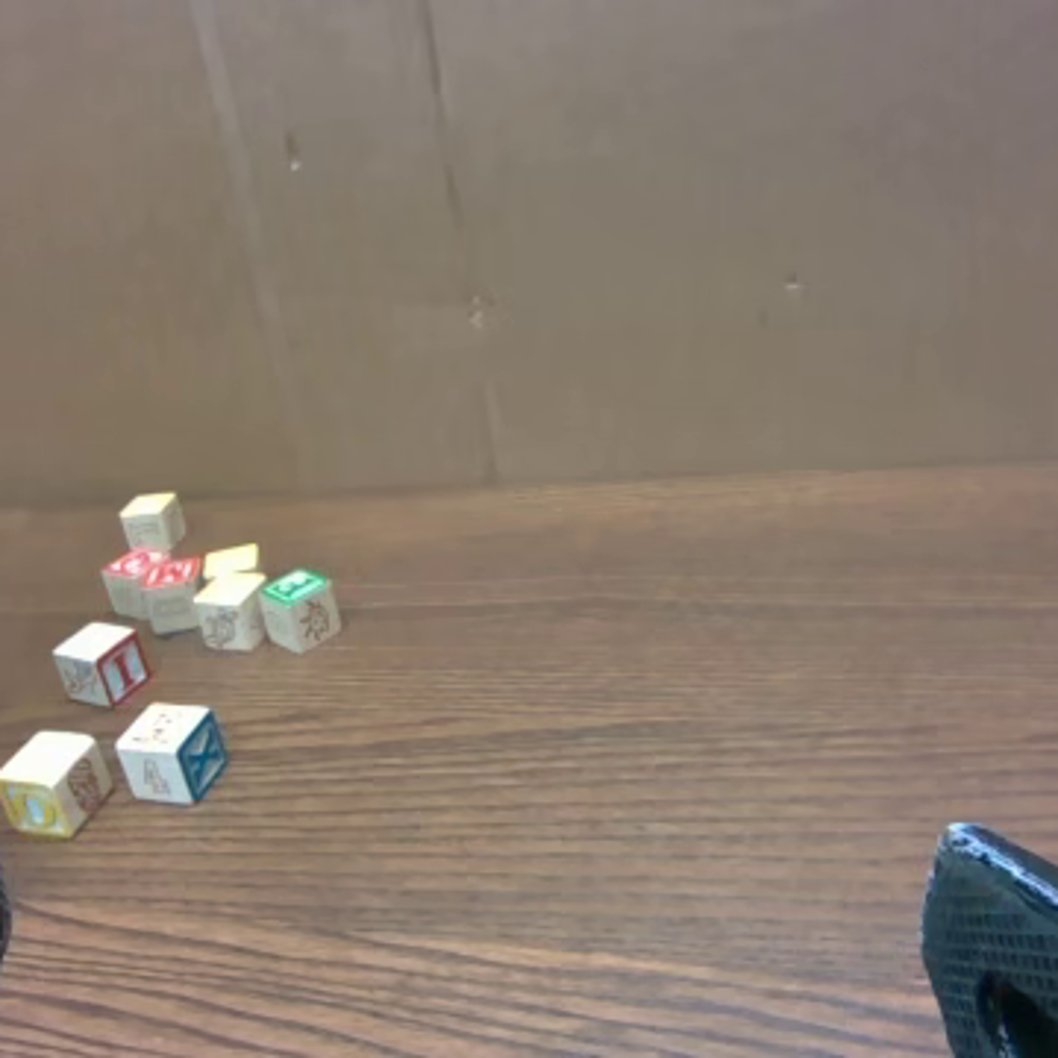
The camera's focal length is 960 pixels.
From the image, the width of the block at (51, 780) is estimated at 5 cm.
